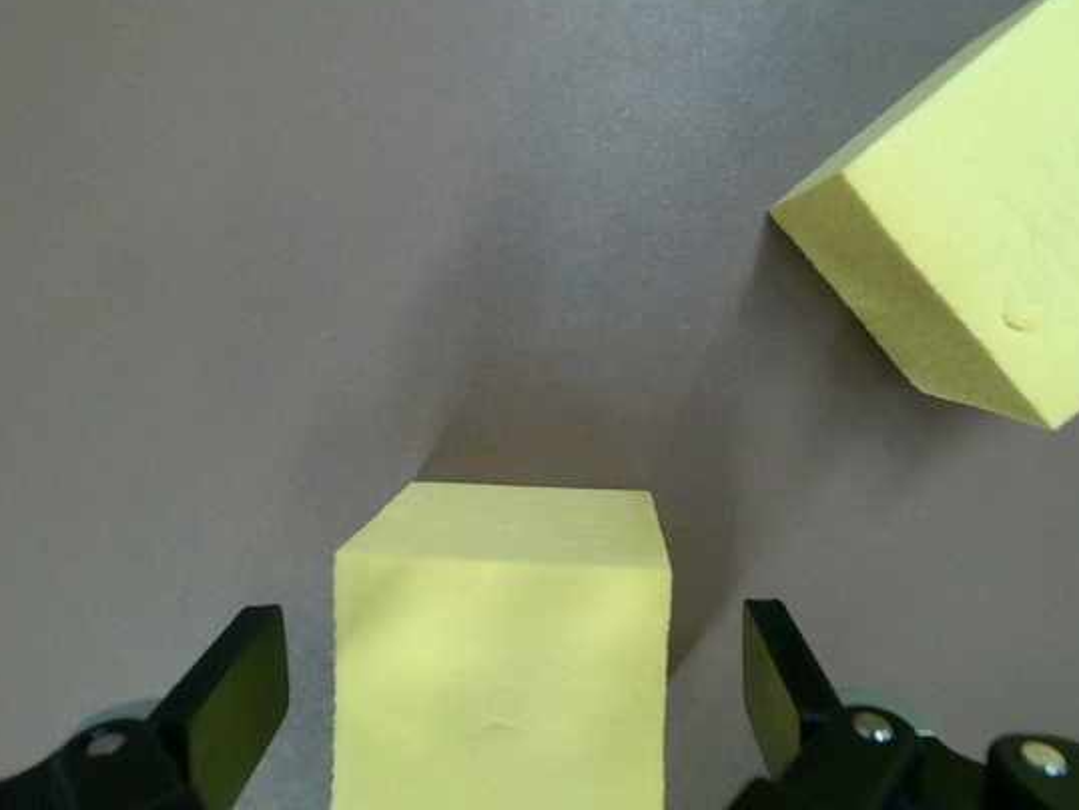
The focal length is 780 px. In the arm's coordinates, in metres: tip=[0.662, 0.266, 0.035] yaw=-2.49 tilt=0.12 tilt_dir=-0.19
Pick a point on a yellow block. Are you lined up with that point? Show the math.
Yellow block: at (1005, 227)
Spot straight below the gripper: (515, 614)
Offset right in the picture ≈ 0.089 m
Offset up in the picture ≈ 0.078 m
Picture right, in the arm's axes = (cos(yaw), sin(yaw)) = (cos(-2.49), sin(-2.49)) = (-0.795, -0.606)
Picture up, in the arm's axes = (-sin(yaw), cos(yaw)) = (0.606, -0.795)
Move = offset right × picture right + offset up × picture up = 0.089 × (-0.795, -0.606) + 0.078 × (0.606, -0.795) = (-0.023, -0.116) m
Goal = tip + move = (0.662, 0.266) + (-0.023, -0.116) = (0.639, 0.150) m
Length of the move = √((-0.023)² + (-0.116)²) = 0.118 m
Lined up (within 0.02 m)? 0.118 ≥ 0.02, so no
